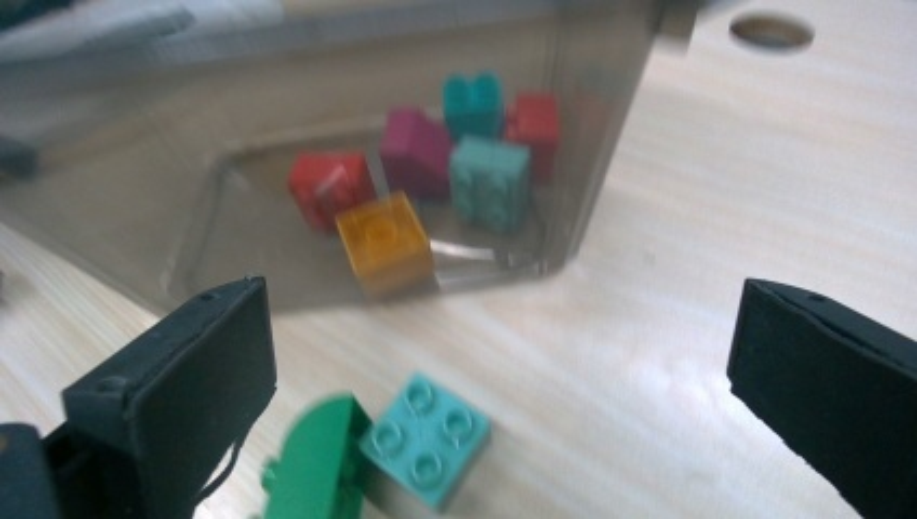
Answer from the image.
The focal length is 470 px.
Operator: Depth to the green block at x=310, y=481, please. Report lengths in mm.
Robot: I'd say 134mm.
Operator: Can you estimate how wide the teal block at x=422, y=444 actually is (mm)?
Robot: Something like 31mm.
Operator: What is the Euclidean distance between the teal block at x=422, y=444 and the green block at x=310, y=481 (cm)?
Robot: It comes to 3.5cm.
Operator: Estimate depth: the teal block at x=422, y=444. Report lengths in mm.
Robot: Roughly 149mm.
